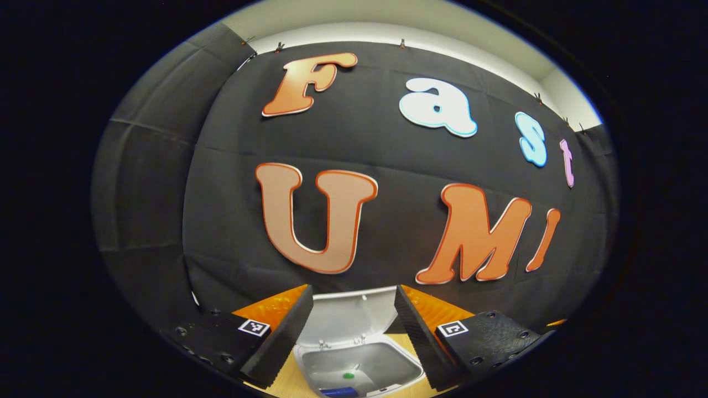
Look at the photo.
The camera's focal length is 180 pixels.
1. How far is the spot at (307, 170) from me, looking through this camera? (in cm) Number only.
43.4
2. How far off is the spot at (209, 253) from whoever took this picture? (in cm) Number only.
43.3
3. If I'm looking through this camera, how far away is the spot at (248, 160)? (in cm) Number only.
44.9
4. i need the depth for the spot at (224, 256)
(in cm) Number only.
45.6
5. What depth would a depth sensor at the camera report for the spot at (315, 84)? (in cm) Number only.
42.9
